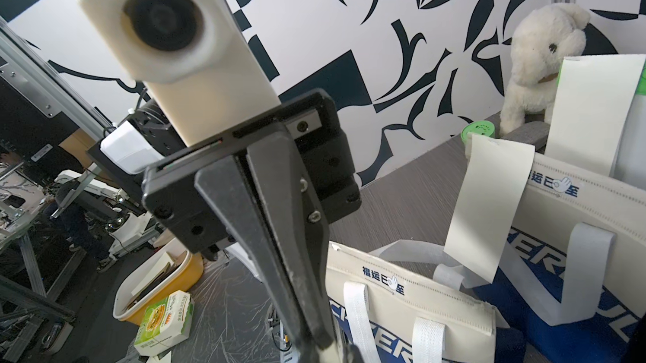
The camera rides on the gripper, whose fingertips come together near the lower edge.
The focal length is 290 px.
Prompt: Would you say the blue-and-white bag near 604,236 is left or right of the gripper?
Response: right

Prompt: In the image from the wrist camera, what shift lines the gripper up on the taller slip near 591,115?
Response: right: 11.1 in / up: 0.6 in

Prompt: hmm, the shorter slip near 488,208... left of my hand or right?
Response: right

Prompt: How far must the end effector move forward until its tips are level with the taller slip near 591,115?
Response: about 10.5 in

Prompt: How far does the arm still need to advance before the fingertips are even with the blue-and-white bag?
Response: about 5.2 in

